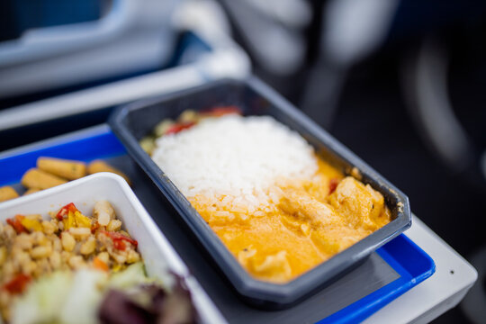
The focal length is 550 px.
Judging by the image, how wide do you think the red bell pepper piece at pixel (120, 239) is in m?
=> approx. 0.007 m
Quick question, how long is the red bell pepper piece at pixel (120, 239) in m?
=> approx. 0.018 m
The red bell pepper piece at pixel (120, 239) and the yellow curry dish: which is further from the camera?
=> the yellow curry dish
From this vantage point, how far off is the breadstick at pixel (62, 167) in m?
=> approx. 0.307 m
